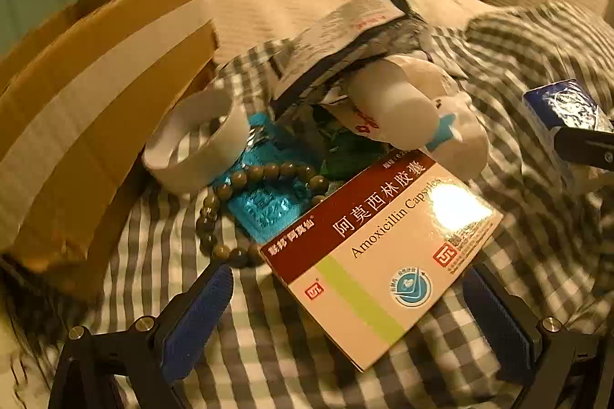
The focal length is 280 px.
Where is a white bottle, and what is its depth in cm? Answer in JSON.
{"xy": [379, 89], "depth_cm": 15.8}
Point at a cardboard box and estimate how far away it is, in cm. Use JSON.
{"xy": [374, 254], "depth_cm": 12.2}
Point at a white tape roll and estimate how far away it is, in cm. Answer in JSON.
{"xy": [186, 175], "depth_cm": 16.5}
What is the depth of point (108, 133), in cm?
12.5
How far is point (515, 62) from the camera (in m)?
0.22
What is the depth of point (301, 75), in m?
0.16
